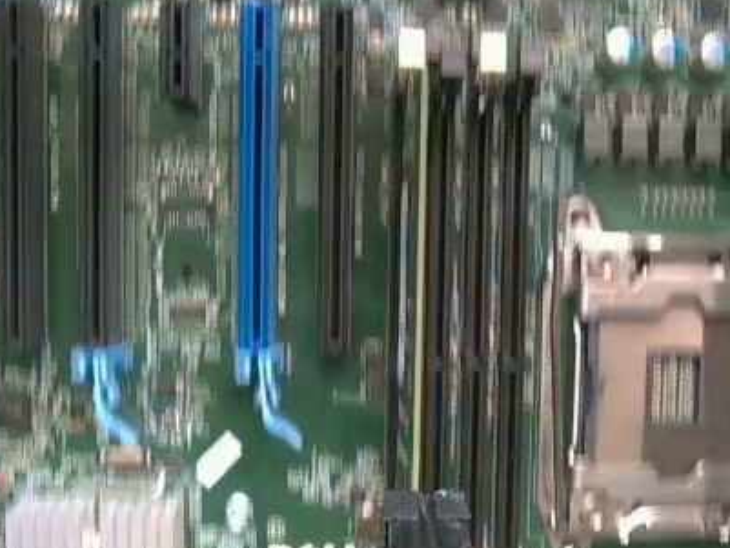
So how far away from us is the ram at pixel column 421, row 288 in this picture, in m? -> approx. 0.193 m
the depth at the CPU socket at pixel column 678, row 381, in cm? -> approx. 19.7 cm
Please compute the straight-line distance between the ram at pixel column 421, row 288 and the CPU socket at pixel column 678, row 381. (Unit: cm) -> approx. 7.7 cm
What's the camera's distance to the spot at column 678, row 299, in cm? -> approx. 19.6 cm
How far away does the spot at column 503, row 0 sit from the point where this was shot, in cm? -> approx. 19.4 cm
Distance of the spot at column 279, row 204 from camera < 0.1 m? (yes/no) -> no
